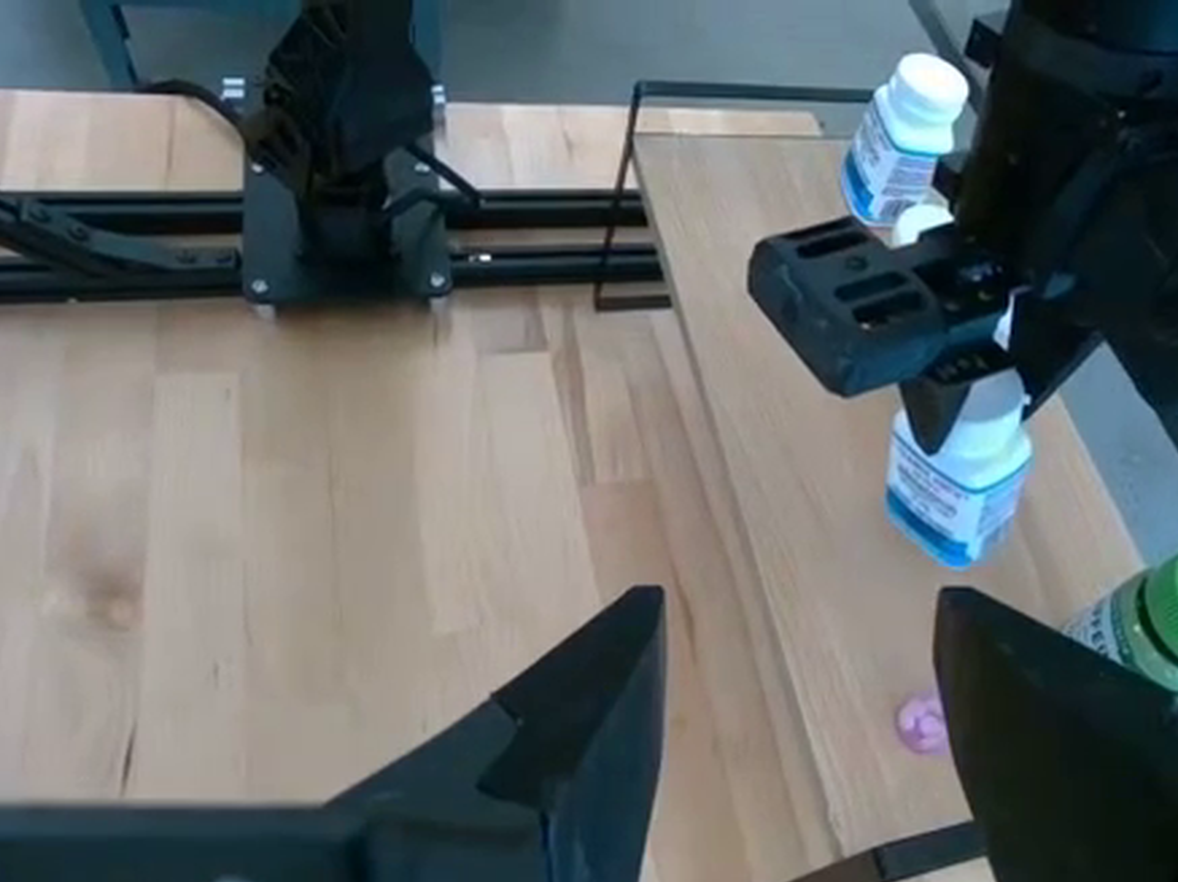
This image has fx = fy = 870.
Query: I'd like to know the width of the white cap @ (931, 90). A rough figure will do. Tell me briefly.
Result: Roughly 4cm.
Query: Give the depth of the white bottle @ (907, 136) relative to the camera. A rough figure will do. Answer in a sentence.
Result: The depth is 47cm.
Query: Any idea how far the leg @ (917, 853) is from the white bottle @ (907, 136)? A rough figure will do. Tell me briefly.
Result: 36cm or so.
Query: Who is nearer to the camera, the leg @ (917, 853) or the white cap @ (931, 90)? Tell me briefly.
Result: Looks like the leg.
